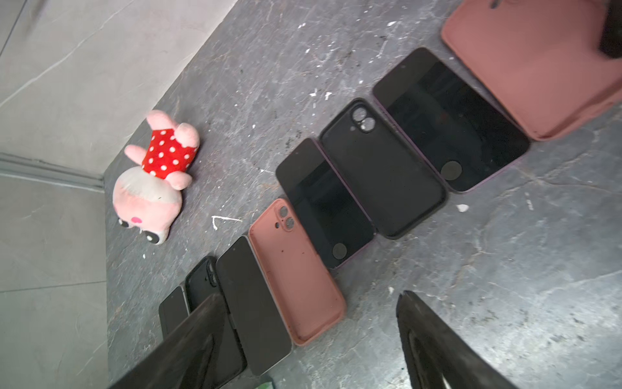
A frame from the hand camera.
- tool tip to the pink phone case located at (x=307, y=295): 7 inches.
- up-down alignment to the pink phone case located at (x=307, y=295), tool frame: Down: 5 inches.
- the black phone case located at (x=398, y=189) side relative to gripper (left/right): Right.
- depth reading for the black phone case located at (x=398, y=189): 9 inches.
